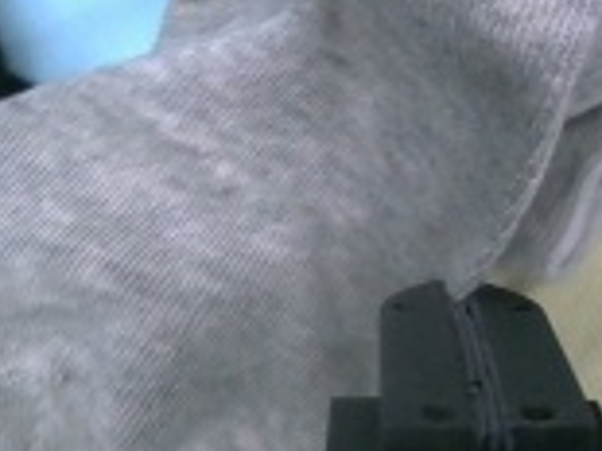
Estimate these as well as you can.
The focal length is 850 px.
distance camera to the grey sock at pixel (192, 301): 9.9 centimeters.
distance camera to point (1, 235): 9.6 centimeters.
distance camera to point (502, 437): 7.6 centimeters.
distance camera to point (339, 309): 10.6 centimeters.
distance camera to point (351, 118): 10.5 centimeters.
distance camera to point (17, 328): 9.7 centimeters.
